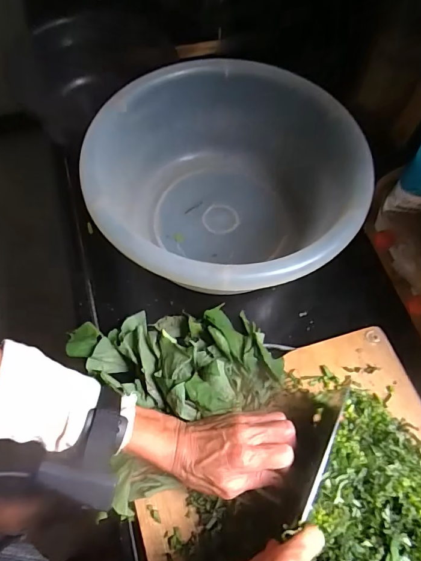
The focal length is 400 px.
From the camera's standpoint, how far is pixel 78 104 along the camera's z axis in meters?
1.323

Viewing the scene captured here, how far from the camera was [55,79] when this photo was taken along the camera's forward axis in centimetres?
126.9

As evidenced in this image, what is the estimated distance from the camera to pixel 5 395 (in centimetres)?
31.9

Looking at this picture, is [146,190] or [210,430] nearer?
[210,430]

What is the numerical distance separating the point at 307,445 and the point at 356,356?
121 millimetres

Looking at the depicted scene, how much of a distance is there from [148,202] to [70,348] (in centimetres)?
23.5

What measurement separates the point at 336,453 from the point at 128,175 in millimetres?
430

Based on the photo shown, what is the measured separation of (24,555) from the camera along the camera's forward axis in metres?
0.318

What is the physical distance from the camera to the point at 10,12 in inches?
43.13

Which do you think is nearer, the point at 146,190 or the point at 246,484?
the point at 246,484

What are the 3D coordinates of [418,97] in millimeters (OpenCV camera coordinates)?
(296, -255, 597)

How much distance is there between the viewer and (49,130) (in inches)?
57.08

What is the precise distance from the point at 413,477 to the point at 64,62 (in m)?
1.316

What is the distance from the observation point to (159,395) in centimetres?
41.3

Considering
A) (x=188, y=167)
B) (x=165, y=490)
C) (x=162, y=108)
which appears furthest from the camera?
(x=188, y=167)

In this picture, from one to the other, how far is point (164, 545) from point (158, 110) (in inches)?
20.15

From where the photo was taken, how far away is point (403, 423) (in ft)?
1.384

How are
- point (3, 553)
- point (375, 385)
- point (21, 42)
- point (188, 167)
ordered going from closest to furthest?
point (3, 553) → point (375, 385) → point (188, 167) → point (21, 42)

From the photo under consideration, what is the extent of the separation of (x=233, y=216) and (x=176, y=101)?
0.553ft

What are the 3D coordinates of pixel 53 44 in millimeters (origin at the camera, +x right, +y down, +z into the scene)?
(-435, -644, 1145)

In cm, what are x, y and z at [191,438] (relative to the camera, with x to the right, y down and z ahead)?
(-1.8, 15.0, 36.0)

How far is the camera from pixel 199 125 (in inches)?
22.67
